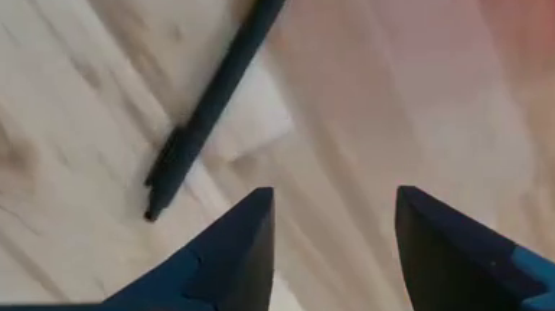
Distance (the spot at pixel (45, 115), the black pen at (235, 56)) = 0.079 m.
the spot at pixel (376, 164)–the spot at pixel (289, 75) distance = 0.058 m.
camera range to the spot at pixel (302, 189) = 0.210 m.
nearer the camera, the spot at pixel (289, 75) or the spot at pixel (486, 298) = The spot at pixel (486, 298).
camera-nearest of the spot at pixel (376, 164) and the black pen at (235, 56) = The black pen at (235, 56).
